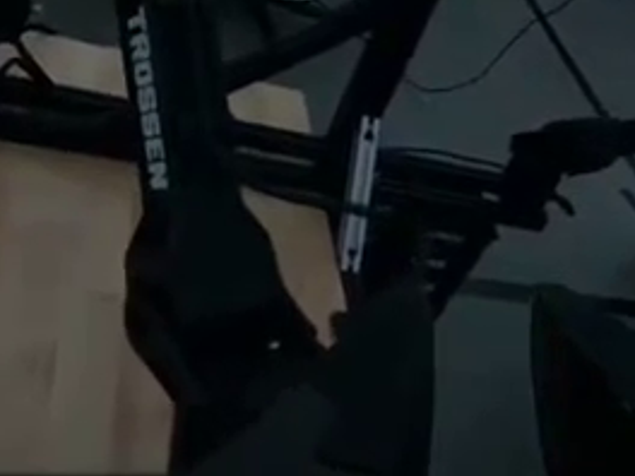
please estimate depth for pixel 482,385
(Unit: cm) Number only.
194.1
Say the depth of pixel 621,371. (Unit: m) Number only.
0.075
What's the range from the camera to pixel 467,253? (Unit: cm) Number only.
91.2
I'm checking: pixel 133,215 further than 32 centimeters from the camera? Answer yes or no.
Yes.
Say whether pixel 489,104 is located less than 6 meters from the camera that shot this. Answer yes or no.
Yes.
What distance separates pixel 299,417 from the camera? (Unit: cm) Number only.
7.0
